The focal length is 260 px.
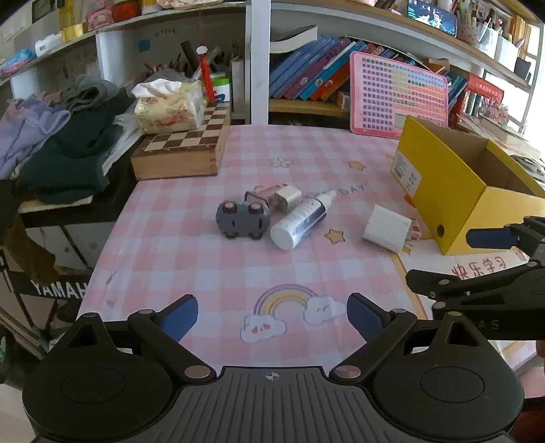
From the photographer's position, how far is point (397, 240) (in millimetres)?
278

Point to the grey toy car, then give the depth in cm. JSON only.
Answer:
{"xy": [242, 220], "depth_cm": 29.0}

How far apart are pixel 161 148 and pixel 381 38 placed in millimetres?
760

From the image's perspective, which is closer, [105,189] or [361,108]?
[105,189]

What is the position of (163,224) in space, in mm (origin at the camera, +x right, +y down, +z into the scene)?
(-144, 3, 319)

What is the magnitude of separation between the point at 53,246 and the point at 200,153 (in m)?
0.994

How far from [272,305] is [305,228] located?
3.73 inches

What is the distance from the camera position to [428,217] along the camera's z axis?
33.4 centimetres

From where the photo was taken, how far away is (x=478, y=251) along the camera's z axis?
294 mm

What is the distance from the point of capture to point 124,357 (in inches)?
2.27

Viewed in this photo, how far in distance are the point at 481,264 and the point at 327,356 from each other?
27.8 centimetres

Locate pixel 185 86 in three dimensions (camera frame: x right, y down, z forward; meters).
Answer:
(-0.163, -0.256, 0.415)

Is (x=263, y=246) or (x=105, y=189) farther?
(x=105, y=189)

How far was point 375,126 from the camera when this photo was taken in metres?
0.573

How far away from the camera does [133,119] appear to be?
439 millimetres

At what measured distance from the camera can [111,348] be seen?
6.1 cm

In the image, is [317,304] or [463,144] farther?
[463,144]

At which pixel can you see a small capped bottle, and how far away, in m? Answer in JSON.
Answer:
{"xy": [302, 222], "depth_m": 0.285}

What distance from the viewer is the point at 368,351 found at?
66mm
